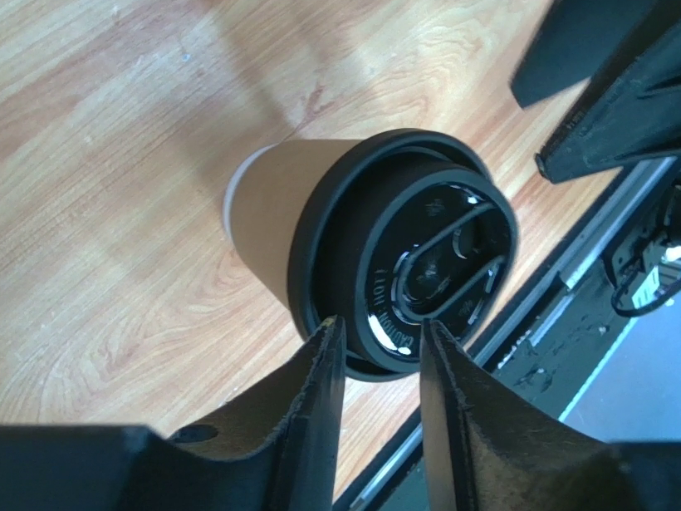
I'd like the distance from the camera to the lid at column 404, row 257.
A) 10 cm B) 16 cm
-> B)
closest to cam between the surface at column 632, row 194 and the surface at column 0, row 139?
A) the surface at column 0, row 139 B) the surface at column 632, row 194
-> A)
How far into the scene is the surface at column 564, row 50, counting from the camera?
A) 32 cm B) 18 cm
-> B)
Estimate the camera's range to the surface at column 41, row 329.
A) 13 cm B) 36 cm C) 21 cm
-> C)
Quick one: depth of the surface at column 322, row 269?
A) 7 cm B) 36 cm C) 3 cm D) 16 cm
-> D)
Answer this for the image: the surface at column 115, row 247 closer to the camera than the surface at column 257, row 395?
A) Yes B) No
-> B)
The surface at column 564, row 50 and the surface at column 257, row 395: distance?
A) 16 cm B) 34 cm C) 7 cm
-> A)
